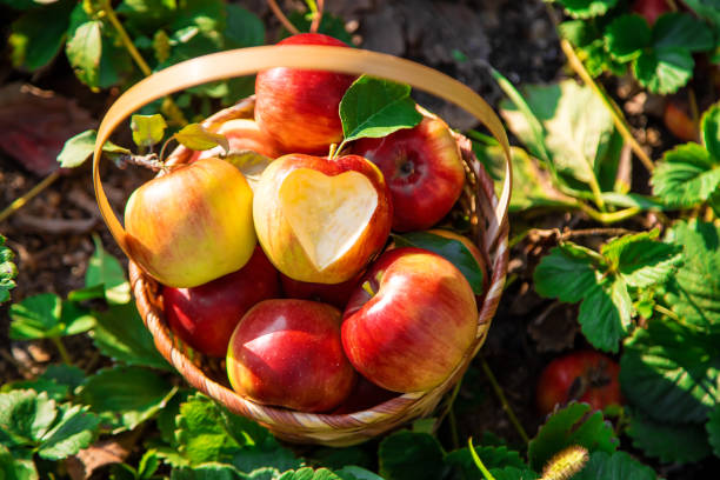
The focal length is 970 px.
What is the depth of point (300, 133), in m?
0.582
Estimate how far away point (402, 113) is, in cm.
57.1
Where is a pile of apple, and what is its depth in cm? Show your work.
Location: (312, 253)
Endpoints: (199, 158), (446, 377)
Span in pixels = sqrt((446 - 199)^2 + (377 - 158)^2) = 330 px
Physical span: about 18.5 cm
Distance from the camera = focal length * physical span / span in pixels = 970 * 18.5 / 330 = 54.4 cm
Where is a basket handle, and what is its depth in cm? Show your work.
Location: (308, 62)
Endpoints: (107, 112), (485, 101)
Span in pixels = sqrt((485 - 107)^2 + (112 - 101)^2) = 378 px
Physical span: about 19.3 cm
Distance from the camera = focal length * physical span / span in pixels = 970 * 19.3 / 378 = 49.5 cm
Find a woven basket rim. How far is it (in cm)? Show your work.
Location: (327, 418)
Endpoints: (151, 333), (500, 287)
Span in pixels = sqrt((500 - 151)^2 + (333 - 287)^2) = 352 px
Physical span: about 19.9 cm
Distance from the camera = focal length * physical span / span in pixels = 970 * 19.9 / 352 = 54.8 cm
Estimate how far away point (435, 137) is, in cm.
58.1
